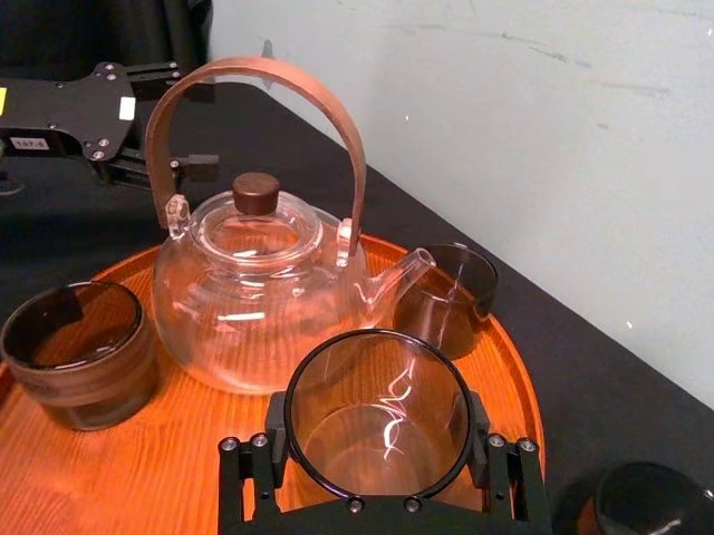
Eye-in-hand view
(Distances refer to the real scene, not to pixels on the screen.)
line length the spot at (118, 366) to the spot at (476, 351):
23.4 cm
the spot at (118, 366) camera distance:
23.2 cm
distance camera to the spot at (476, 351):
32.5 cm
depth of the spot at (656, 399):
31.3 cm
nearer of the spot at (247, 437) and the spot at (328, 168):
The spot at (247, 437)
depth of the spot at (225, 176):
51.8 cm
